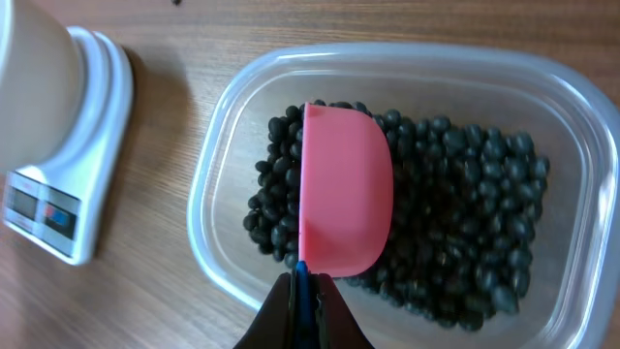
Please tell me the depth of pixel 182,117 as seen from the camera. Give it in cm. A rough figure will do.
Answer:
27 cm or so.
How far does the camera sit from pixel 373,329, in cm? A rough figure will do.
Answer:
18 cm from the camera.
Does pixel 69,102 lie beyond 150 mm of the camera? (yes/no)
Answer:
yes
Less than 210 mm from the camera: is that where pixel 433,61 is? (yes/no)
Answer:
yes
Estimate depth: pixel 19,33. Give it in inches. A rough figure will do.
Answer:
9 in, roughly.
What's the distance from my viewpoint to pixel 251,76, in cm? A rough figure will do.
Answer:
Depth: 15 cm.
